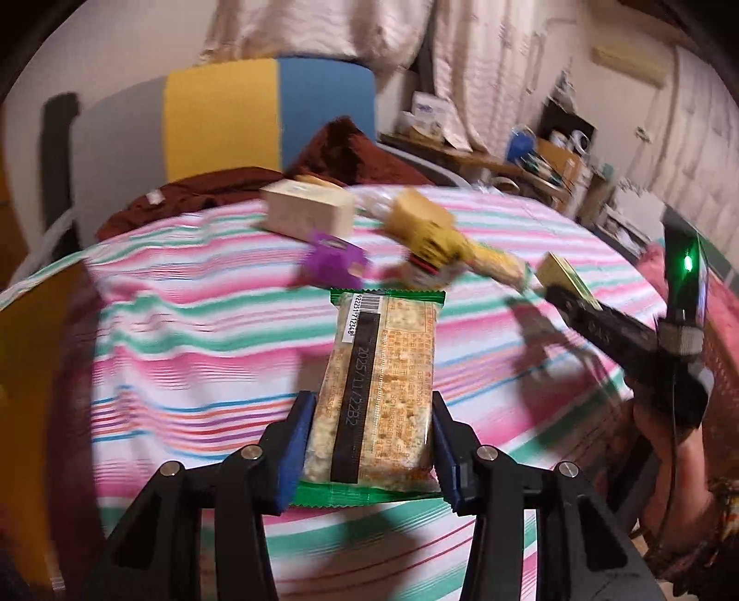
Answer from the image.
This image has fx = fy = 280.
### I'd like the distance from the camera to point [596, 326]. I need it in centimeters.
13.7cm

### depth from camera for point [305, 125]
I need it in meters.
0.763m

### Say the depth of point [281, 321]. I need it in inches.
8.2in

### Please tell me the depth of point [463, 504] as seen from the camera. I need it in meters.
0.062m

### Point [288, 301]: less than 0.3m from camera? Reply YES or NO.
YES

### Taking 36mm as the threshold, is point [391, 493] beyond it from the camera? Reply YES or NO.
YES

